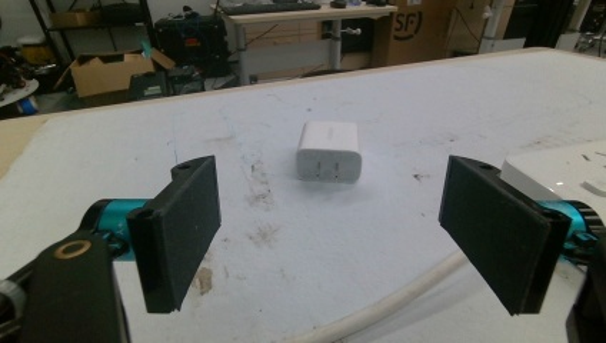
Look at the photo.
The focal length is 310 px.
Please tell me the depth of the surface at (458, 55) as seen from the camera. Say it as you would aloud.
Nine feet.
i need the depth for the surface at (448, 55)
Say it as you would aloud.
Nine feet.
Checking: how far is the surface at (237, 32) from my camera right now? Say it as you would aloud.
Five feet.
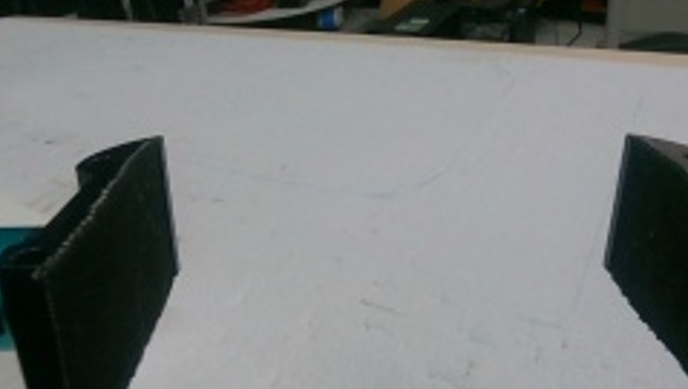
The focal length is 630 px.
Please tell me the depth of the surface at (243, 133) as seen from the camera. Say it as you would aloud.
One foot.
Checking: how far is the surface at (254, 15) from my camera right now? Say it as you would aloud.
Ten feet.
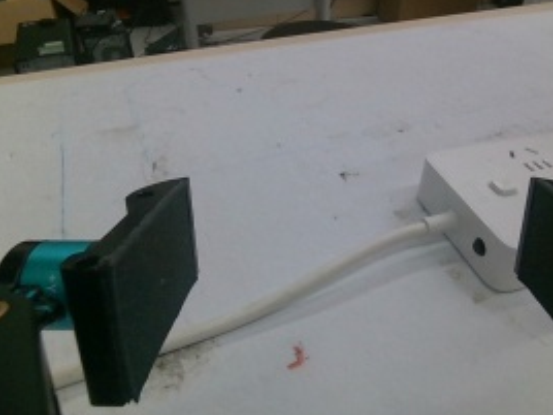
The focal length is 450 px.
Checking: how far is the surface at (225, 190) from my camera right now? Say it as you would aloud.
One foot.
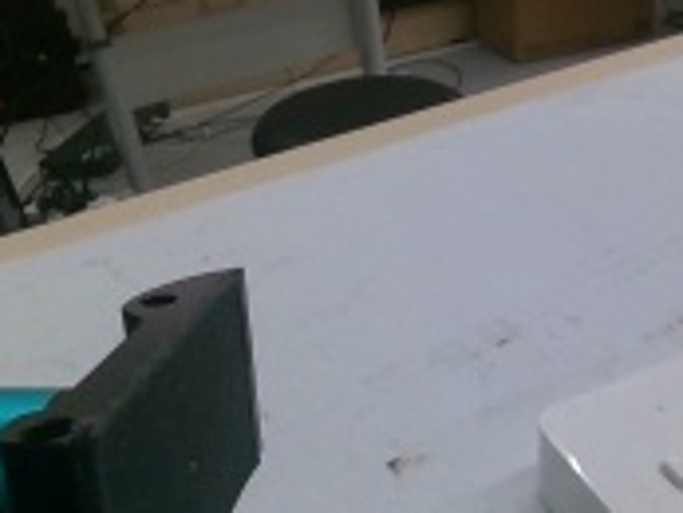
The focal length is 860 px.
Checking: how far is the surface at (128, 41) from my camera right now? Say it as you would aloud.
Six feet.
